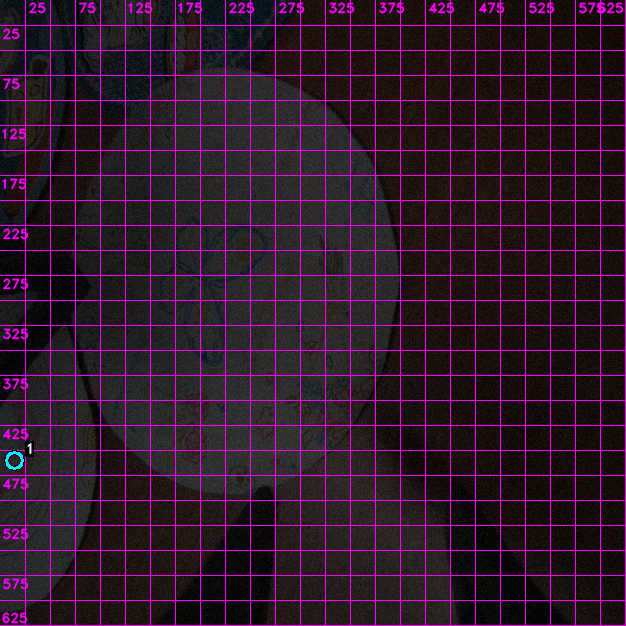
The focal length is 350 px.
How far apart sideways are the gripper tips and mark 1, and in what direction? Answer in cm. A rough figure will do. 20 centimetres to the left
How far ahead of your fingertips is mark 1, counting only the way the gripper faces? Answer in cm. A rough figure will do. About 8 centimetres
